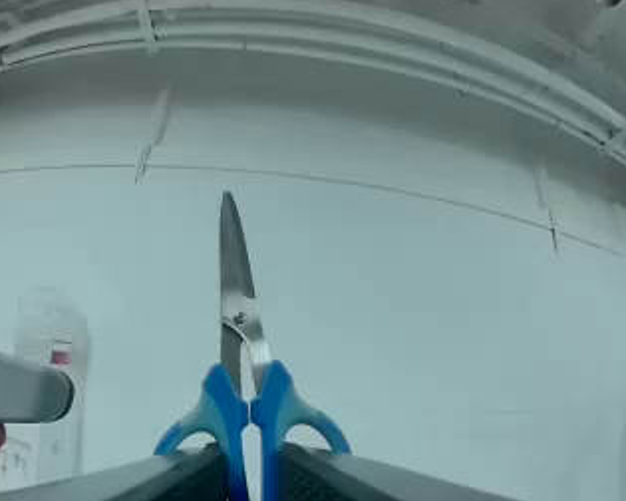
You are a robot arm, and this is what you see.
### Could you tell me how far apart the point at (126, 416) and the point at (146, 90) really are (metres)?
The segment joining the point at (126, 416) and the point at (146, 90) has a length of 1.912 metres.

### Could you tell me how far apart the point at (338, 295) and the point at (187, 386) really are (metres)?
The segment joining the point at (338, 295) and the point at (187, 386) has a length of 0.781 metres.

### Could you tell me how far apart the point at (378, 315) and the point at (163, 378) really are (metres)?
The segment joining the point at (378, 315) and the point at (163, 378) has a length of 0.998 metres.

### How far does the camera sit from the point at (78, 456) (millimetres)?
The z-distance from the camera to the point at (78, 456) is 849 millimetres.

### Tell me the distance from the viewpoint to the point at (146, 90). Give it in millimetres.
The z-distance from the camera to the point at (146, 90) is 1663 millimetres.

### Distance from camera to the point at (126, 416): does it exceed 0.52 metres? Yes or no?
Yes

